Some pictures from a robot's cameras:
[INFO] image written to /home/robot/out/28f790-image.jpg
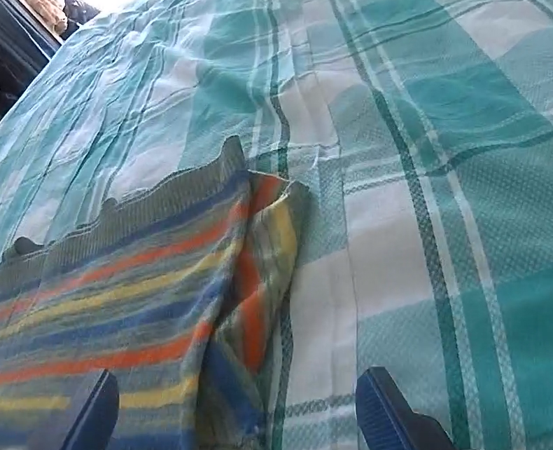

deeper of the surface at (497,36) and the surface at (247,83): surface at (247,83)
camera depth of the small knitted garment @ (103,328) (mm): 268
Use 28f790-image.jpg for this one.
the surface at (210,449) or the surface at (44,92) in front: surface at (210,449)
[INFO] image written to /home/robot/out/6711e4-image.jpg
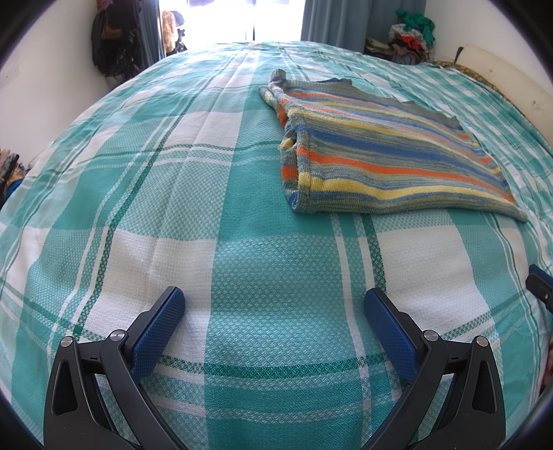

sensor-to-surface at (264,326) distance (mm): 85
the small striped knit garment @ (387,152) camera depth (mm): 156
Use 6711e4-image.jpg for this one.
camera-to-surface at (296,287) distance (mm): 97
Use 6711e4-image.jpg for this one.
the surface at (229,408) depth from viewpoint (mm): 64
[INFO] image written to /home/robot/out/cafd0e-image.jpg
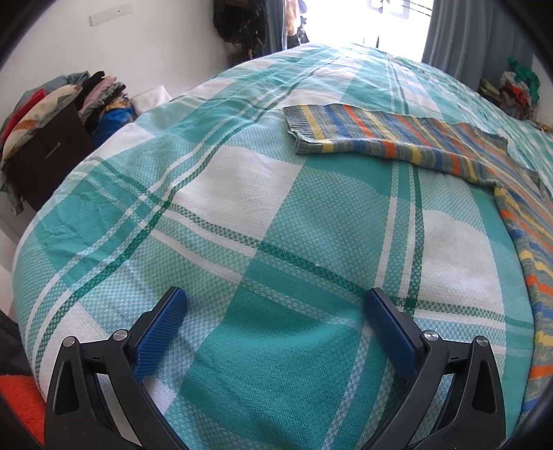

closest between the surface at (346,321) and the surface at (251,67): surface at (346,321)
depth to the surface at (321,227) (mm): 123
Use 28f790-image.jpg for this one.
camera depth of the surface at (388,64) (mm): 321
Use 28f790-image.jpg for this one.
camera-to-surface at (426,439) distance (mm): 79
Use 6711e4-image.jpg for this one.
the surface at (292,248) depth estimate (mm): 111
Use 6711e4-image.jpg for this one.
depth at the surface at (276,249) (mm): 111
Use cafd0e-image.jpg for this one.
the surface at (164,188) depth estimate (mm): 145
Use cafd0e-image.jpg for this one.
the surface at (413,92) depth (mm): 306
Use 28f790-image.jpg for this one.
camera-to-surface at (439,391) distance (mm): 157
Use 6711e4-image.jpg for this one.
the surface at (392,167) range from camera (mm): 147
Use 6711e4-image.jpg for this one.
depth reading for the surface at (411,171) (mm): 147
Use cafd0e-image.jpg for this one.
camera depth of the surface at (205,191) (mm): 143
